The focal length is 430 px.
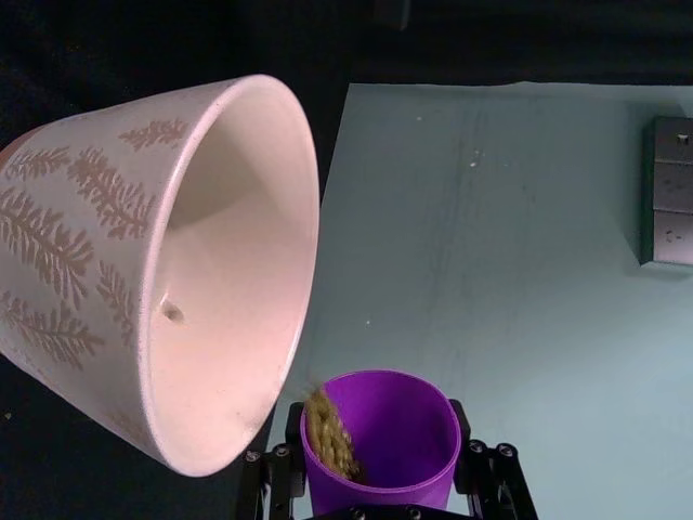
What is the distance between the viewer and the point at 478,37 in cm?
76.8

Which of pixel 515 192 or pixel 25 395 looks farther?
pixel 515 192

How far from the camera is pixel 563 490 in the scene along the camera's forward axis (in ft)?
2.109

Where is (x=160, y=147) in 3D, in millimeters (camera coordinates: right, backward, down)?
(-44, -101, -27)

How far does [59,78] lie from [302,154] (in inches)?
3.66

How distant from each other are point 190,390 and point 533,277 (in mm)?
678

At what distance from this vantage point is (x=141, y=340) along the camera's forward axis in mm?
94

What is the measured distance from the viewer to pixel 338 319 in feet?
2.497

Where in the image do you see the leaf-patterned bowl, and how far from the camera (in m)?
[174,272], 0.208 m

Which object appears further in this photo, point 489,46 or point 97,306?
point 489,46

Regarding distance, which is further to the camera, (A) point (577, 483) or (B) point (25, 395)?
(A) point (577, 483)

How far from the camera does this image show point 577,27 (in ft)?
2.398

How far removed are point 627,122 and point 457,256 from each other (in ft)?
1.330

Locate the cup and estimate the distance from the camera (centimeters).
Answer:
[379,439], 16.6 centimeters

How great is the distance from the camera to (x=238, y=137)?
17.0cm

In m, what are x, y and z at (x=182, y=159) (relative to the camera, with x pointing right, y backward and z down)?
(-0.037, -0.097, -0.023)

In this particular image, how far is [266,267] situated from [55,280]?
4.50 inches

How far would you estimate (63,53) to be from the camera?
0.153m

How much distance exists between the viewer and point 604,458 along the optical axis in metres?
0.646
